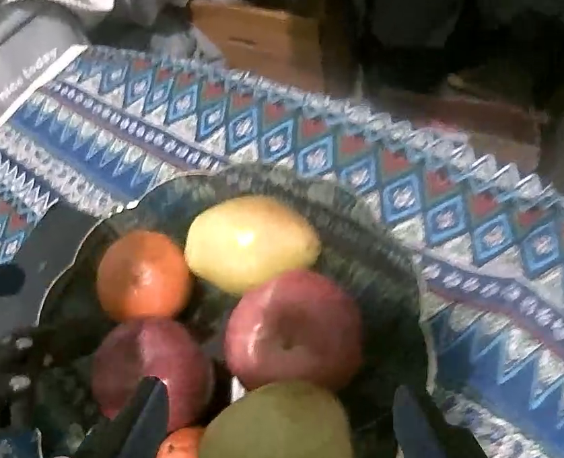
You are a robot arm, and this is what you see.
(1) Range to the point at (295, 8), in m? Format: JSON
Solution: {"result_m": 0.689}
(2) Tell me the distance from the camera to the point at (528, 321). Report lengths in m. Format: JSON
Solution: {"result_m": 0.204}
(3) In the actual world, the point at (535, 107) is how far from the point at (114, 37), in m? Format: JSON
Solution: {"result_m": 0.763}
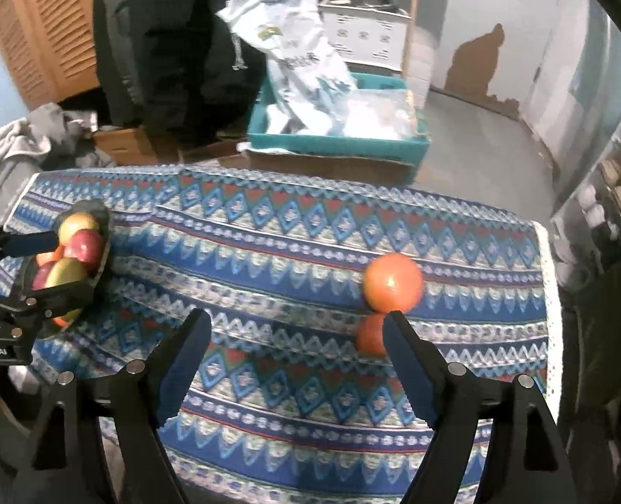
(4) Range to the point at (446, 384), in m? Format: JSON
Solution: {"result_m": 0.068}
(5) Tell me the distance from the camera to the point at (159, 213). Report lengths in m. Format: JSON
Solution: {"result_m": 0.317}
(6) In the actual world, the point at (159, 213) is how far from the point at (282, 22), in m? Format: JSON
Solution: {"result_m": 0.439}
